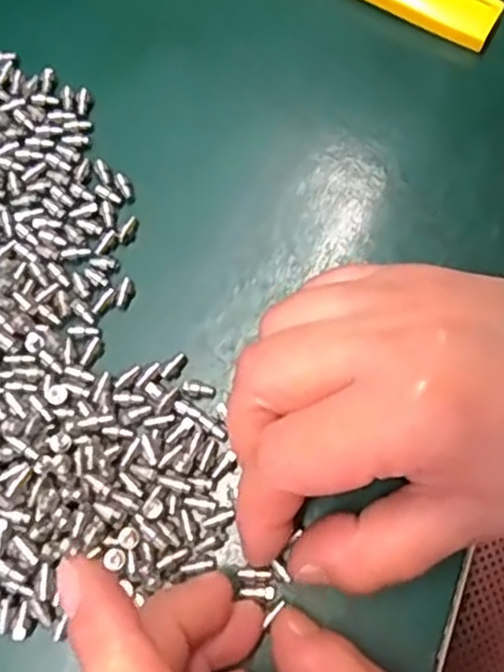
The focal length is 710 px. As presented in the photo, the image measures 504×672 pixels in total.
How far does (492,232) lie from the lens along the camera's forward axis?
0.247 metres

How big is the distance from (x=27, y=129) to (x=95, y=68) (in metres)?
0.515

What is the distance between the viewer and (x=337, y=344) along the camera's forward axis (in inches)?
7.53

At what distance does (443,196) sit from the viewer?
0.824 ft

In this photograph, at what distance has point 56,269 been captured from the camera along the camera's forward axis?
0.816 ft

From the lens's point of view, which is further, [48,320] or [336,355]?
[48,320]

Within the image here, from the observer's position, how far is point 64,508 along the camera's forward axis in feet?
0.736

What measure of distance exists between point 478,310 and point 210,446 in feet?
0.305

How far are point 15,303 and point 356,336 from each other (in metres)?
0.118

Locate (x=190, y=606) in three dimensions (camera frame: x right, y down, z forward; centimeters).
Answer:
(-1.5, 6.9, 19.5)

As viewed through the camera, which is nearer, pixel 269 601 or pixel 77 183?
pixel 269 601

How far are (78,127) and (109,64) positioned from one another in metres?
0.509

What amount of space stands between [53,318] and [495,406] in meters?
0.145

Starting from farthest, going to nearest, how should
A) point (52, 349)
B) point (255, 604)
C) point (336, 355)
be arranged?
point (52, 349) > point (255, 604) > point (336, 355)

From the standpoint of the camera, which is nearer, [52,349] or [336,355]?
[336,355]

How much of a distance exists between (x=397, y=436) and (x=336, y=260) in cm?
8.6

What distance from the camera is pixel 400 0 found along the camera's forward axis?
26.0cm

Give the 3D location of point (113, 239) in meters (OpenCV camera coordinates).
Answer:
(-0.048, -0.034, 0.250)

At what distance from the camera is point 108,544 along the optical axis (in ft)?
0.733

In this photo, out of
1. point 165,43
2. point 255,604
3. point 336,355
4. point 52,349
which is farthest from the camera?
point 165,43

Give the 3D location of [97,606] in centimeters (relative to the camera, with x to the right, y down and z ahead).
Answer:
(-3.4, 5.9, 16.8)

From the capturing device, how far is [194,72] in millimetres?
696

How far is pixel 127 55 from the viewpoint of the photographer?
69.8cm
